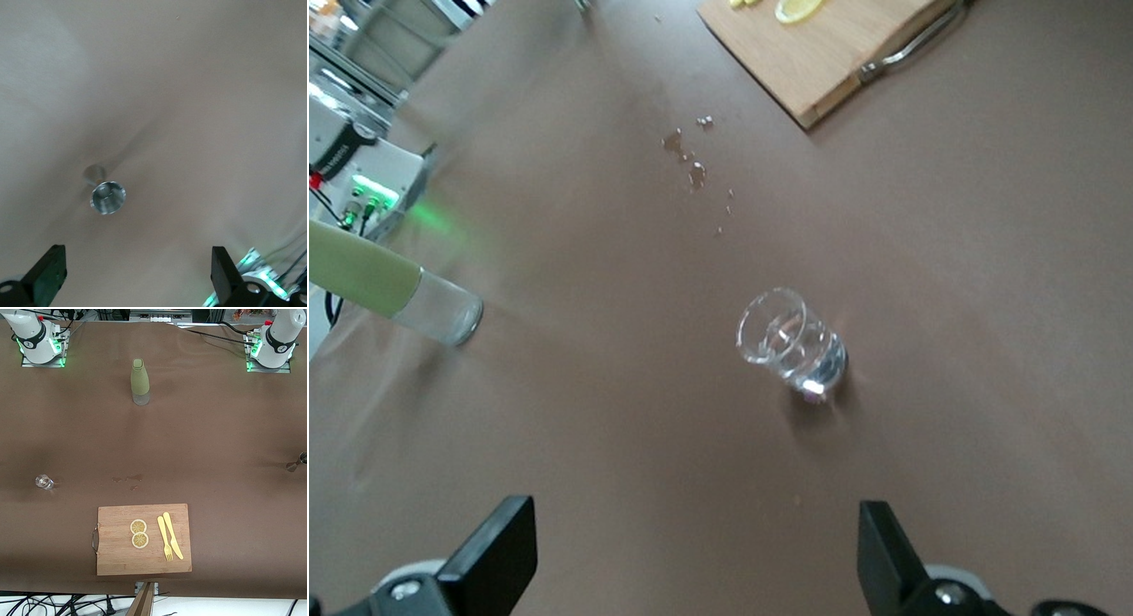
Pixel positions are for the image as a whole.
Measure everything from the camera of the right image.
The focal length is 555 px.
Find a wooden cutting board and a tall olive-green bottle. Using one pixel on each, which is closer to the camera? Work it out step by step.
Wooden cutting board: at (879, 24), depth ≈ 46.6 cm
Tall olive-green bottle: at (363, 273), depth ≈ 59.3 cm
Compare the depths: 46.6 < 59.3
Closer to the camera: wooden cutting board
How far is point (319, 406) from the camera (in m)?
0.85
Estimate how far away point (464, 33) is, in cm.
154.0
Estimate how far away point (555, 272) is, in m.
0.63
